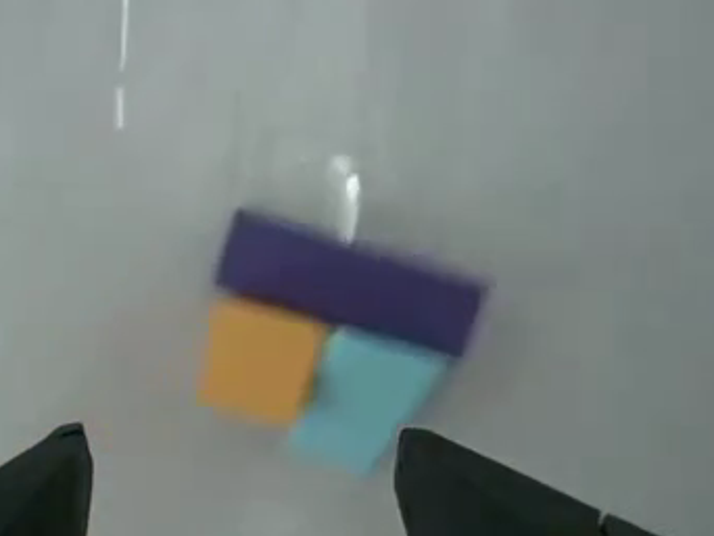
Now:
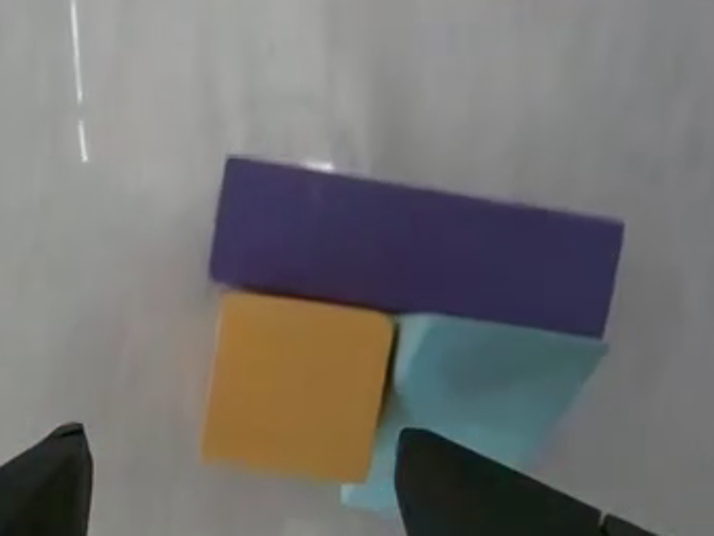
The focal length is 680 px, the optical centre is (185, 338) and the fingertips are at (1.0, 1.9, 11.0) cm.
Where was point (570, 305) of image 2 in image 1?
[441, 334]
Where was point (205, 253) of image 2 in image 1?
[214, 268]
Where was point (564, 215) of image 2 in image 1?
[447, 280]
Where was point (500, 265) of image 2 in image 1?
[405, 303]
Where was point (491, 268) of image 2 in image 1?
[400, 304]
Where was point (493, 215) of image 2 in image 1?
[401, 274]
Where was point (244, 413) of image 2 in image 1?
[225, 376]
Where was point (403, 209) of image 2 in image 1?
[350, 258]
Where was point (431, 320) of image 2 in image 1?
[347, 333]
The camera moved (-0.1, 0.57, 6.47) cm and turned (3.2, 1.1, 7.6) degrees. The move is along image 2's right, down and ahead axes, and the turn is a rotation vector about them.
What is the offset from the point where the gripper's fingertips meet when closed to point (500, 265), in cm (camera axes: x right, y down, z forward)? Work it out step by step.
Match in image 1: (405, 303)
Lens distortion: small
Without the rotation = (405, 303) rotated by (-3.2, -1.1, -7.6) degrees = (386, 313)
Disparity in x = 386 - 500 = -114 px
Pixels from centre = 386 - 185 = 201 px
Depth = (focal length × move right - pixels from centre × move ahead) / disparity = (680 × (-0.1) - 201 × 6.47) / (-114) = (-68 - 1300.47) / (-114) = -1368.47 / (-114) = 12.0 cm
Right of the camera = (x - centre x) × depth / focal length = (500 - 185) × 12.0 / 680 = 5.6 cm
Down from the camera = (y - centre y) × depth / focal length = (265 - 338) × 12.0 / 680 = -1.3 cm
From the fingertips = (right, down, depth) - fingertips = (5.6, -1.3, 12.0) - (1.0, 1.9, 11.0) = (4.6, -3.2, 1.0) cm
Between the fingers? no
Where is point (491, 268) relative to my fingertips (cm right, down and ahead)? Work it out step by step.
Match in image 1: (400, 304)
Lens distortion: small
Without the rotation = (400, 304) rotated by (-3.2, -1.1, -7.6) degrees = (381, 315)
Disparity in x = 381 - 491 = -110 px
Pixels from centre = 381 - 185 = 196 px
Depth = (focal length × move right - pixels from centre × move ahead) / disparity = (680 × (-0.1) - 196 × 6.47) / (-110) = (-68 - 1268.12) / (-110) = -1336.12 / (-110) = 12.1 cm
Right of the camera = (x - centre x) × depth / focal length = (491 - 185) × 12.1 / 680 = 5.4 cm
Down from the camera = (y - centre y) × depth / focal length = (268 - 338) × 12.1 / 680 = -1.2 cm
From the fingertips = (right, down, depth) - fingertips = (5.4, -1.2, 12.1) - (1.0, 1.9, 11.0) = (4.4, -3.1, 1.1) cm
Between the fingers? no
